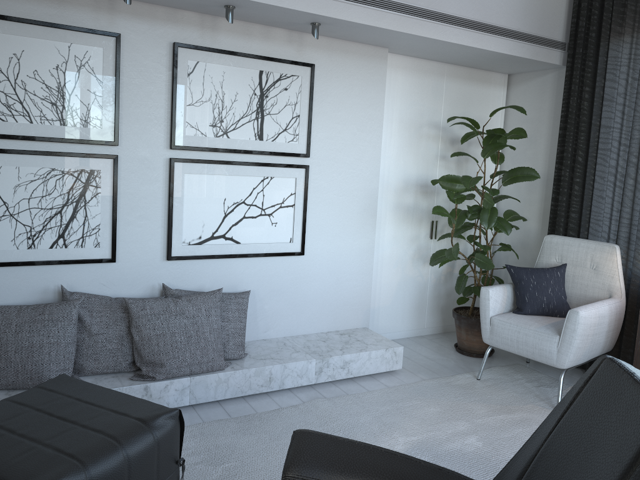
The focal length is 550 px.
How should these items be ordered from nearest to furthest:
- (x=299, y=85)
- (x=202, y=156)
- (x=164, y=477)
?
(x=164, y=477) < (x=202, y=156) < (x=299, y=85)

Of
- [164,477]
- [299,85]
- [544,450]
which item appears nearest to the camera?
[544,450]

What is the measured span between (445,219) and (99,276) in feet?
7.56

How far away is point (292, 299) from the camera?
10.6 ft

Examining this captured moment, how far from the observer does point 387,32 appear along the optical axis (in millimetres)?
2949

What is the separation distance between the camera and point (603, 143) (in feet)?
10.7

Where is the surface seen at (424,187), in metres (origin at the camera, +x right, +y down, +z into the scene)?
(0.71, -0.20, 3.76)

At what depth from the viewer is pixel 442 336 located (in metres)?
3.93

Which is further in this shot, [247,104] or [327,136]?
[327,136]

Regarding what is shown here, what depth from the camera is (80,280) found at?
2.65 meters

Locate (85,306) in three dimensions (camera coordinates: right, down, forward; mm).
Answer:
(-1082, 410, 2560)

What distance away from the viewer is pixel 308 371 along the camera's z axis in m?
2.89

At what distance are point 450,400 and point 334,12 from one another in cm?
204

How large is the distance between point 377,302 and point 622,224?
59.9 inches

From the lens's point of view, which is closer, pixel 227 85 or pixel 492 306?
pixel 227 85

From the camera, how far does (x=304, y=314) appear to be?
10.8ft

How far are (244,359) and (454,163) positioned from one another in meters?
2.01

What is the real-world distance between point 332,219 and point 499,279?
1.16 m

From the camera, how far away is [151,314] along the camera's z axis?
8.43 feet

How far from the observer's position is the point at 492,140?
133 inches

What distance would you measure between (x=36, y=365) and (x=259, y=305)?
1177mm

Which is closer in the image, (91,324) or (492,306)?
(91,324)

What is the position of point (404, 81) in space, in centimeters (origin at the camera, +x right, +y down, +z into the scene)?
(54, -88, 357)
